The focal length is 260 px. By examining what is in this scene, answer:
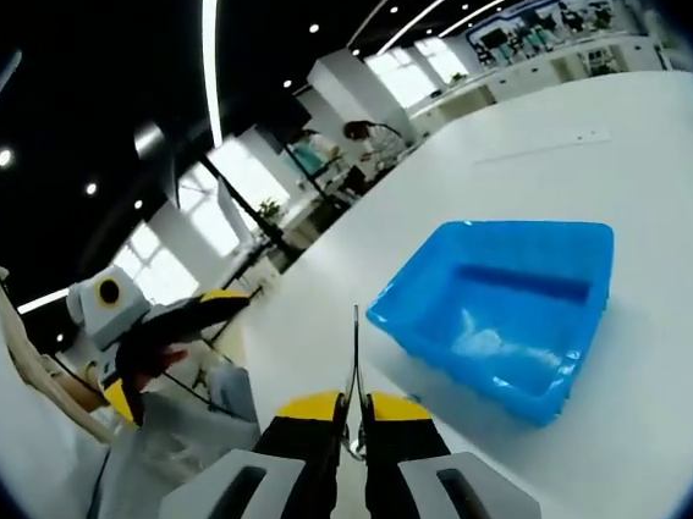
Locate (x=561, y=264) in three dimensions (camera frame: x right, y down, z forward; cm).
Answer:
(15.4, 0.2, 13.7)

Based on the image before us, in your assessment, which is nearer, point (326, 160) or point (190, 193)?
point (326, 160)

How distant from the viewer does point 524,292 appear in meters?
0.169

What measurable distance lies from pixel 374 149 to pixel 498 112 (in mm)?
1483

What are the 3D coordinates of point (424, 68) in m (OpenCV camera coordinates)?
(1.796, -4.502, 4.625)

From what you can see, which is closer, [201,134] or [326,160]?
[326,160]

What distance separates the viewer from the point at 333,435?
6.5cm

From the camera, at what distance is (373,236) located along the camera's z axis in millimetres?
498

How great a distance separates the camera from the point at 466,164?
0.472 m

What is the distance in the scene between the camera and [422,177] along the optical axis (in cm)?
59.0

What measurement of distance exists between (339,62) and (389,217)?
13.176ft

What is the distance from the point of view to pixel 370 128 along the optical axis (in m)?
1.924

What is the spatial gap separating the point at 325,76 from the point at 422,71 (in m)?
2.871

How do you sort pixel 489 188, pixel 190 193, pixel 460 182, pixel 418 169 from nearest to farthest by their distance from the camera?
pixel 489 188 < pixel 460 182 < pixel 418 169 < pixel 190 193

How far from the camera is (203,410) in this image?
24.2cm

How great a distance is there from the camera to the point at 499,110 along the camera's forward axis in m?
0.656

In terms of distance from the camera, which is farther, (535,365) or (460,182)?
(460,182)

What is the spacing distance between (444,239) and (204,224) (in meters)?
4.383

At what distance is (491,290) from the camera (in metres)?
0.198

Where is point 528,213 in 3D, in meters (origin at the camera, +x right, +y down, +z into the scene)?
(0.205, -0.055, 0.236)

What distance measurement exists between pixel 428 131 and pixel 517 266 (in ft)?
11.040

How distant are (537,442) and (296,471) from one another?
134 millimetres

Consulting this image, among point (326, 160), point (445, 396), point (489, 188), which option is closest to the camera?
point (445, 396)
